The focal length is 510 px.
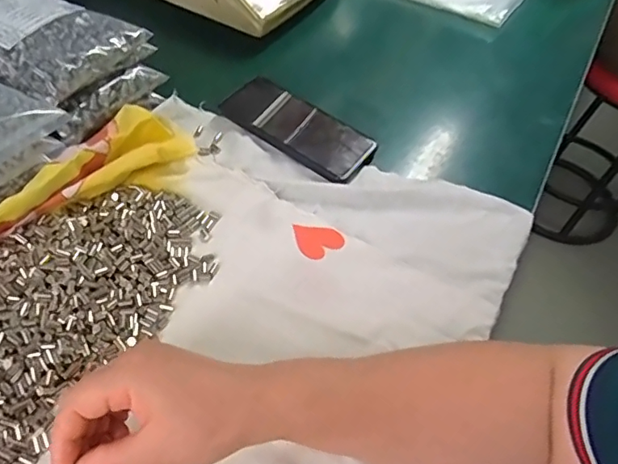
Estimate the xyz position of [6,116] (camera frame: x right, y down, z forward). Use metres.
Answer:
(-0.231, -0.088, 0.363)

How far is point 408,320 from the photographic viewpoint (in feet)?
1.39

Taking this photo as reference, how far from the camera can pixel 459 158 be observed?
57.8 cm

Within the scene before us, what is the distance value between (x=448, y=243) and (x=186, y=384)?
12.00 inches

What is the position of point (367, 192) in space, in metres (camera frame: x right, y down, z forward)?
(0.054, -0.037, 0.508)

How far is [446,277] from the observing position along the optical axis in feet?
1.53

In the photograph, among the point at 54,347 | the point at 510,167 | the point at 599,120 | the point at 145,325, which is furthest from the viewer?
the point at 599,120

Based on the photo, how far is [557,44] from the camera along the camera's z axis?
96.7 centimetres

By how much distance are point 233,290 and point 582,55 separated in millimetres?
889

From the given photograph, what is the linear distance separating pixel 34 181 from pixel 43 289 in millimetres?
99

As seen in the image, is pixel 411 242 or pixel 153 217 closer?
pixel 153 217

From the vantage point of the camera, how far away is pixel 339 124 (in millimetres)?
556

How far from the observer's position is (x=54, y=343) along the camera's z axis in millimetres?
340

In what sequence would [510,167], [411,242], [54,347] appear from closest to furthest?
1. [54,347]
2. [411,242]
3. [510,167]

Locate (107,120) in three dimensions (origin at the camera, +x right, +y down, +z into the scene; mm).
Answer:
(-195, -107, 471)

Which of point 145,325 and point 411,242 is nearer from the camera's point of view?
point 145,325

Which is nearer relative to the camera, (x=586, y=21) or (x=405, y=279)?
(x=405, y=279)

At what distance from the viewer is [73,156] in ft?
1.36

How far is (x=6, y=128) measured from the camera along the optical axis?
0.36 meters

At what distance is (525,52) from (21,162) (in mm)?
753

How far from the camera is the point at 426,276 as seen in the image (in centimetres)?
46.3

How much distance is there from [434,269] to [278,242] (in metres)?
0.14

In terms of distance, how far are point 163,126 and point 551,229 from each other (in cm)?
143.8
